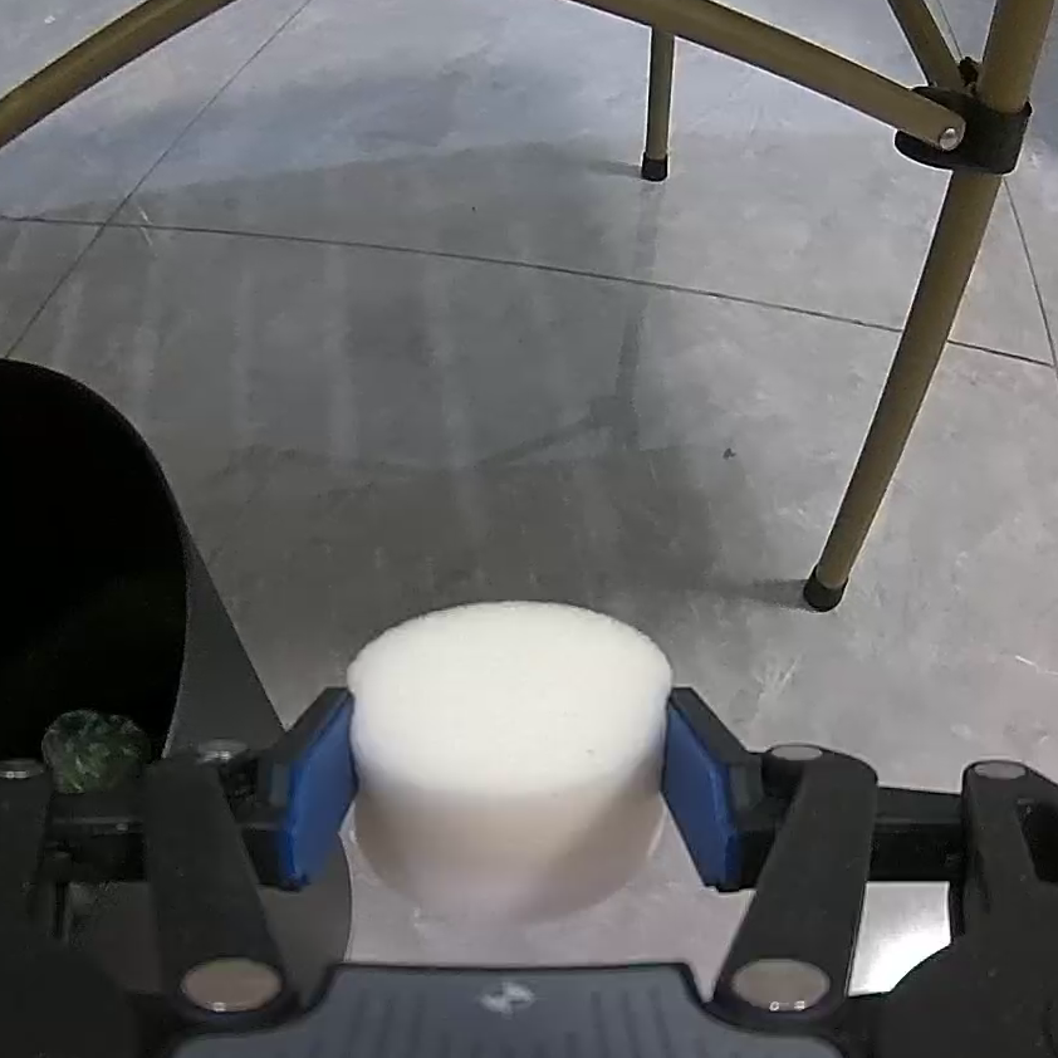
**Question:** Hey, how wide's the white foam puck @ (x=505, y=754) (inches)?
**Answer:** Looks like 1.7 inches.

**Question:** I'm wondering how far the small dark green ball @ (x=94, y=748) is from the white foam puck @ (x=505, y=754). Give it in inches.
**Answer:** It comes to 14.4 inches.

